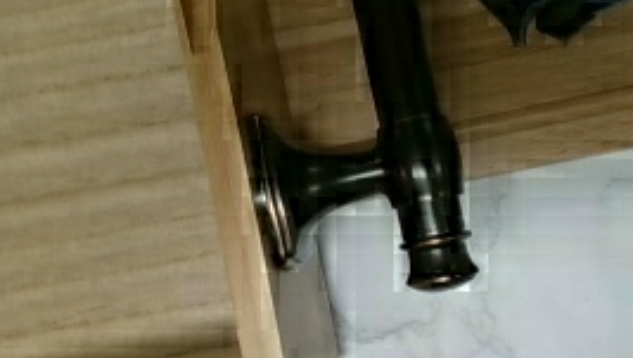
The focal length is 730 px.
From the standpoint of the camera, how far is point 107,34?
1.052 ft

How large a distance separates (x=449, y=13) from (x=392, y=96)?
3.14 inches

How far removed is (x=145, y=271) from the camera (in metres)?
0.314

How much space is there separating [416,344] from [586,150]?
0.111 m

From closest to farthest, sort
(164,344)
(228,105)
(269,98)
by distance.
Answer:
1. (228,105)
2. (269,98)
3. (164,344)

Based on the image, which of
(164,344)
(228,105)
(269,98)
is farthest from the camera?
(164,344)

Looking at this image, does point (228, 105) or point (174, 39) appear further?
point (174, 39)

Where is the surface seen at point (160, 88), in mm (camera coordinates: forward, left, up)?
(316, 65, 38)

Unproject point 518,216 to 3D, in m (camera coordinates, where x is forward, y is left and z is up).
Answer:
(0.309, -0.087, -0.016)

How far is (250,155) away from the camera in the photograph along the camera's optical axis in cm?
22.6

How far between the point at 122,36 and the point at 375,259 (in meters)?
0.144

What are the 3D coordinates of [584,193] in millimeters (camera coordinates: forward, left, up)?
(304, -115, -6)

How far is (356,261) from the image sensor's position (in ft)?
1.055

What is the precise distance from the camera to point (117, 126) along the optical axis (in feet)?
1.047

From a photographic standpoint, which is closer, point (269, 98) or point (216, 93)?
point (216, 93)

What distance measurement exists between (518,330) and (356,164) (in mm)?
122

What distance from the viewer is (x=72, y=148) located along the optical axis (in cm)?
32.2

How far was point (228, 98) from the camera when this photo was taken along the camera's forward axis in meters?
0.222

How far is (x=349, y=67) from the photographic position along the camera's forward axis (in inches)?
12.18

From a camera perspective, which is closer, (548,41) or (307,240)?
(307,240)

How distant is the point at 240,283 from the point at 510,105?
5.62 inches

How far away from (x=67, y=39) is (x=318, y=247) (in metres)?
0.139

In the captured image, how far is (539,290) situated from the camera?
1.007 ft
